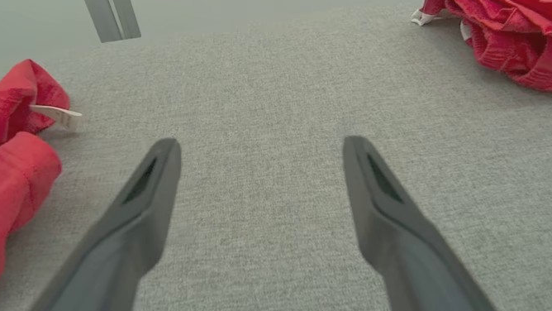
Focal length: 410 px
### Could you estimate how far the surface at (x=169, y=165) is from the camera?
I'd estimate 0.097 metres.

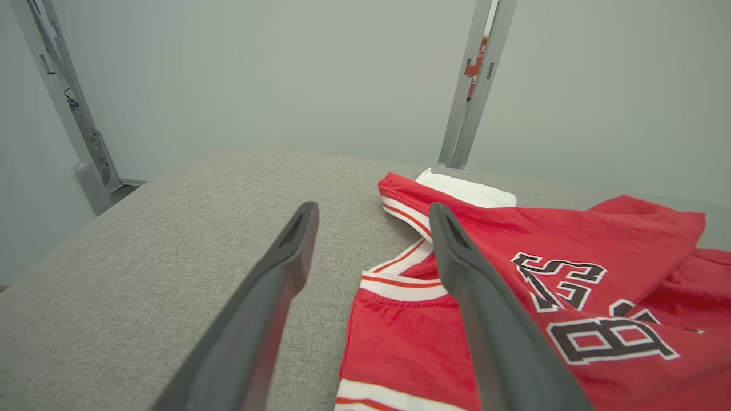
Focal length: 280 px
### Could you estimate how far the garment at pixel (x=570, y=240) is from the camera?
I'd estimate 0.252 metres.

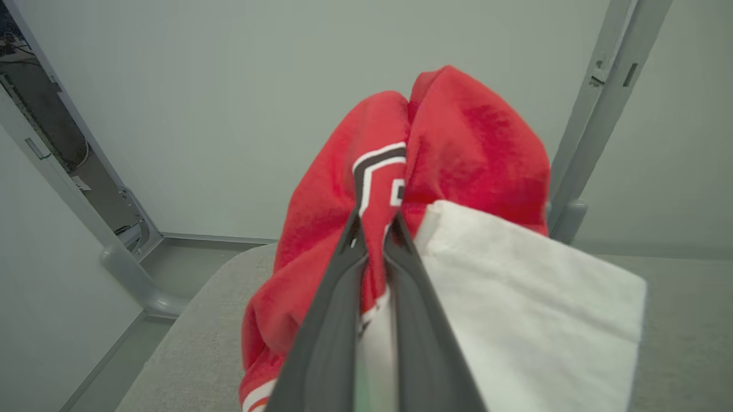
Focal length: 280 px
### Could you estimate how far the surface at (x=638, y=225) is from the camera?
I'd estimate 0.550 metres.

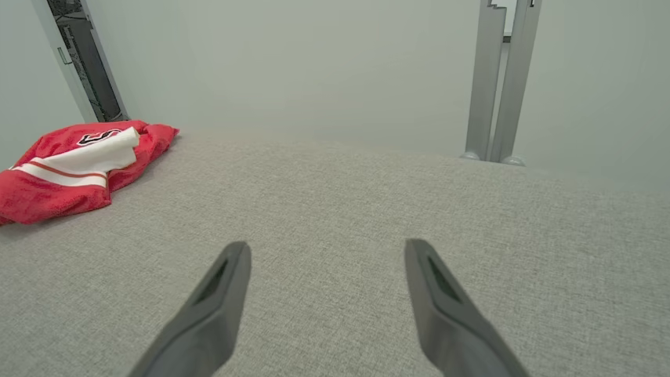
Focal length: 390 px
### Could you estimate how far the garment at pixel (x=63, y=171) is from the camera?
I'd estimate 0.345 metres.

